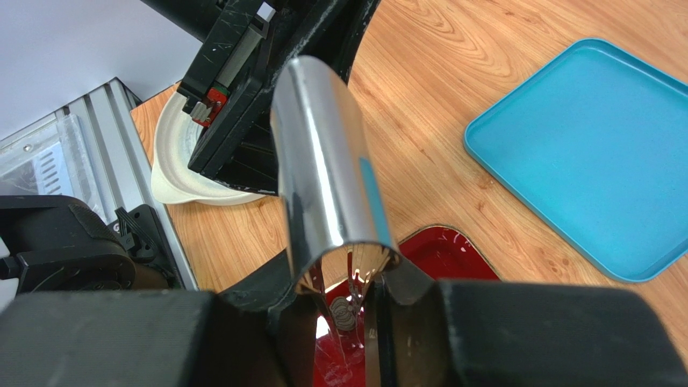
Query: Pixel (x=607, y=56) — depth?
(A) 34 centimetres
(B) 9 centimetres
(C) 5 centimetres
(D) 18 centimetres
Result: (A)
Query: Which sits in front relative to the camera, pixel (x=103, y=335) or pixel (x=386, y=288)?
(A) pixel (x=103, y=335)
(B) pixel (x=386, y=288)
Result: (A)
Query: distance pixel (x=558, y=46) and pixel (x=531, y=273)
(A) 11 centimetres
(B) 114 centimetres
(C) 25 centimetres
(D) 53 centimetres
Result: (C)
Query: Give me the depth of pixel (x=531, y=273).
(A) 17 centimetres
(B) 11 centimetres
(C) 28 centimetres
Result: (C)
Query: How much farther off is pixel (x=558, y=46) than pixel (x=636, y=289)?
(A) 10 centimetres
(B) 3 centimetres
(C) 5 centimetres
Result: (A)
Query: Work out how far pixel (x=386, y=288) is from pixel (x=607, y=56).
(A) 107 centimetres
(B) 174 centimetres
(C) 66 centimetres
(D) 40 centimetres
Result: (D)
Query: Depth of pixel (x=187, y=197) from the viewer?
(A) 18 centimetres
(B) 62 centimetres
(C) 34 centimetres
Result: (C)
